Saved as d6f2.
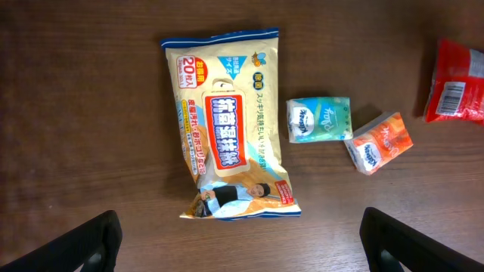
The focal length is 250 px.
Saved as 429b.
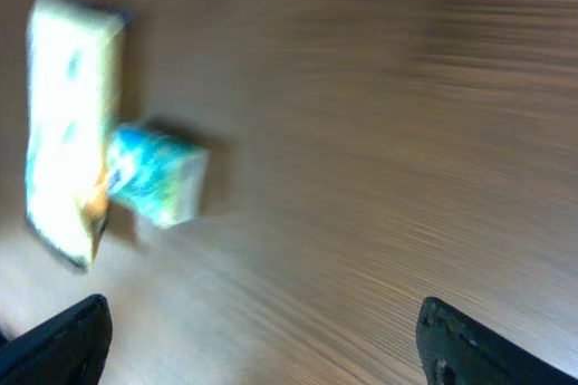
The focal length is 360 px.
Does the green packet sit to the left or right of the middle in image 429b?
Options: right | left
left
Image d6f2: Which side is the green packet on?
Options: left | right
right
